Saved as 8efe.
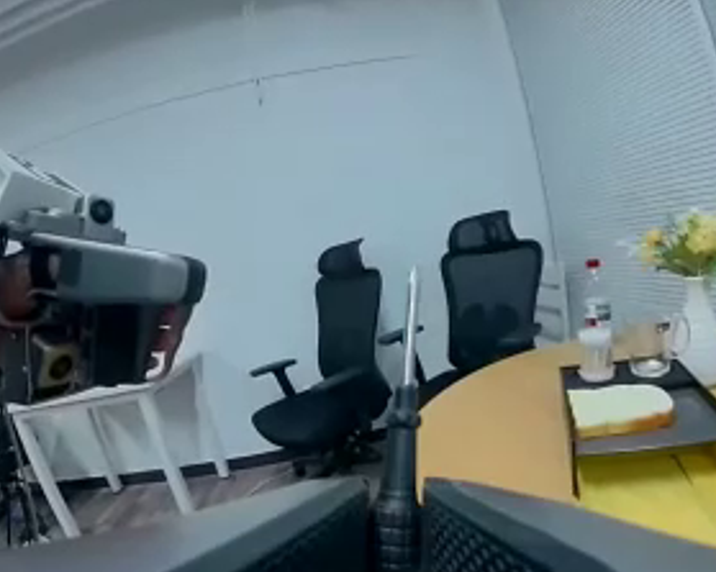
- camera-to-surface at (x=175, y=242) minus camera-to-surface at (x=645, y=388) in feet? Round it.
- ~5 ft.
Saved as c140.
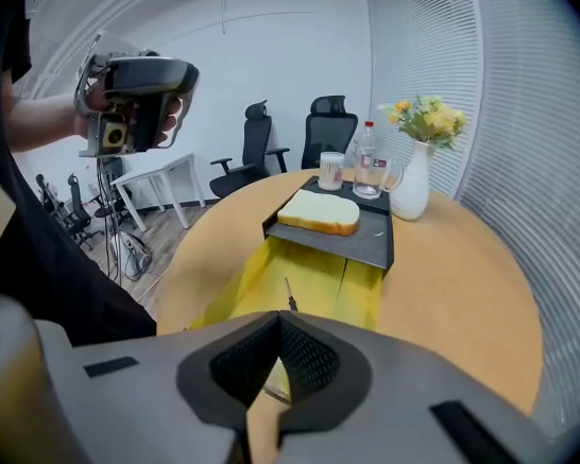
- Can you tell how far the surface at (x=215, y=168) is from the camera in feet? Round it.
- ~6 ft.
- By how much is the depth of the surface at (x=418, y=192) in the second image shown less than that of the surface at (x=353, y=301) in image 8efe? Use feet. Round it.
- 5 ft.
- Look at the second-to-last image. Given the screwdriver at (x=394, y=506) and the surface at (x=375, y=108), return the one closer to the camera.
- The screwdriver at (x=394, y=506).
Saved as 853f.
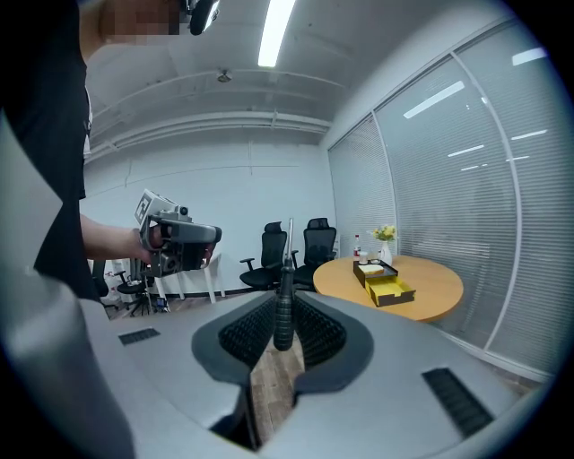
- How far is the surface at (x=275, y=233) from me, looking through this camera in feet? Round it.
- ~7 ft.
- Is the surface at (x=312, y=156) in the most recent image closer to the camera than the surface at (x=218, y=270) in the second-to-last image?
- No.
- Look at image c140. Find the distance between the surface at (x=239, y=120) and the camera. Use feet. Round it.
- ~5 ft.
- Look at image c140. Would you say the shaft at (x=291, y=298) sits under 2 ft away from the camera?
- Yes.
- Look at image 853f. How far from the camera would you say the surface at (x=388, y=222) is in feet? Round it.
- ~4 ft.
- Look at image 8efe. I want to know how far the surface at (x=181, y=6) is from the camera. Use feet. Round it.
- ~7 ft.
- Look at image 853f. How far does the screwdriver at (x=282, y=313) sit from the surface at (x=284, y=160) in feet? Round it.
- ~8 ft.
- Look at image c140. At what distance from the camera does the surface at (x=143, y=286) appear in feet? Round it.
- ~3 ft.
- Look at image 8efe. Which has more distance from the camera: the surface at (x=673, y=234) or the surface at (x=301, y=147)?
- The surface at (x=301, y=147).
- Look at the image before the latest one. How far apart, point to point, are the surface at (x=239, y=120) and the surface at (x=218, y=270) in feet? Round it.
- ~6 ft.
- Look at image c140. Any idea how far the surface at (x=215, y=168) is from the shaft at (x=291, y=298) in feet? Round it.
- ~7 ft.
